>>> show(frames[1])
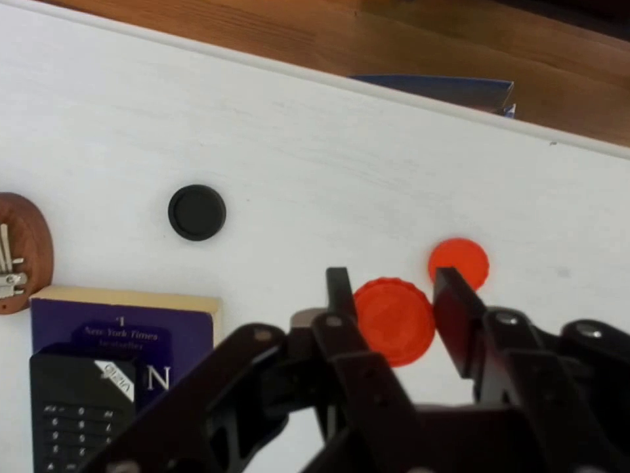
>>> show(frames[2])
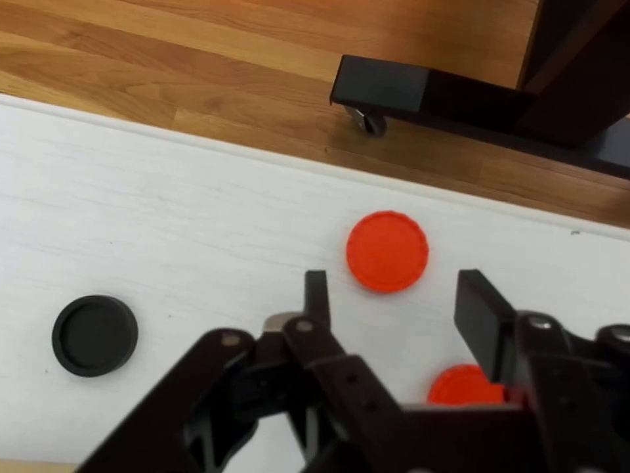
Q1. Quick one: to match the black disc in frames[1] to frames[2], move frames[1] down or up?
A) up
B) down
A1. B) down

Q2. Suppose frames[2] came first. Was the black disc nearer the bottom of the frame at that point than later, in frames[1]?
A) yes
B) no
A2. A) yes

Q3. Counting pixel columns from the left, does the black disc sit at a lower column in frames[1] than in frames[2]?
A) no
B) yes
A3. A) no

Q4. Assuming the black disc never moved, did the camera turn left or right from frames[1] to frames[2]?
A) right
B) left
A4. A) right

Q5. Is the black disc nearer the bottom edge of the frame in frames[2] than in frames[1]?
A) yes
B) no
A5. A) yes

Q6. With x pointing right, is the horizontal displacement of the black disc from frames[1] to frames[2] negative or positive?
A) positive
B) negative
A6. B) negative

